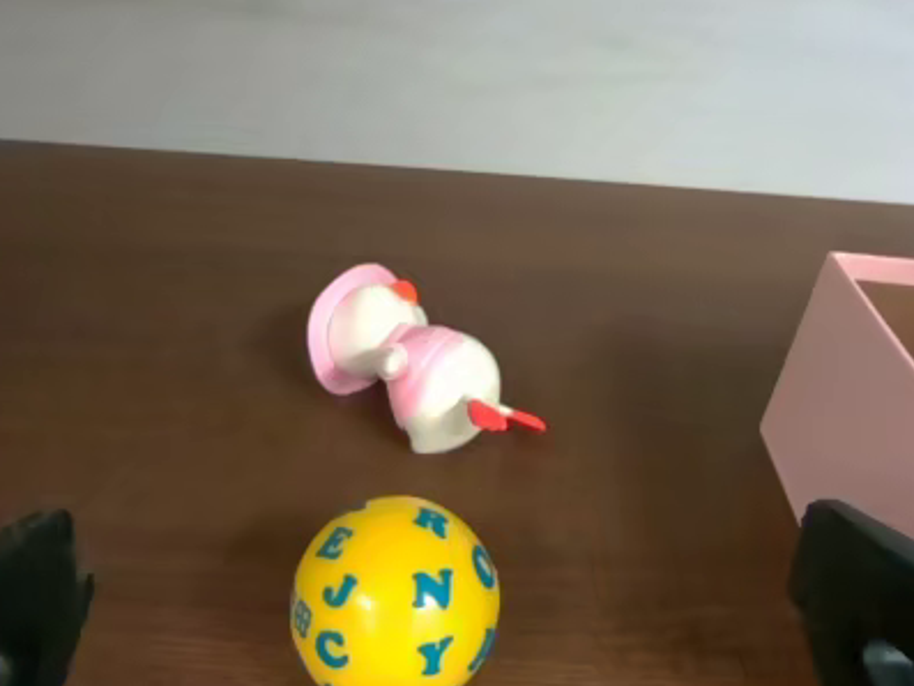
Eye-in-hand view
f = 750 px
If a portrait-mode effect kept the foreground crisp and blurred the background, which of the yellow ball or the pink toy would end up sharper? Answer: the yellow ball
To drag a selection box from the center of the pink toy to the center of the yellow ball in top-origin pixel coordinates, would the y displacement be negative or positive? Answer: positive
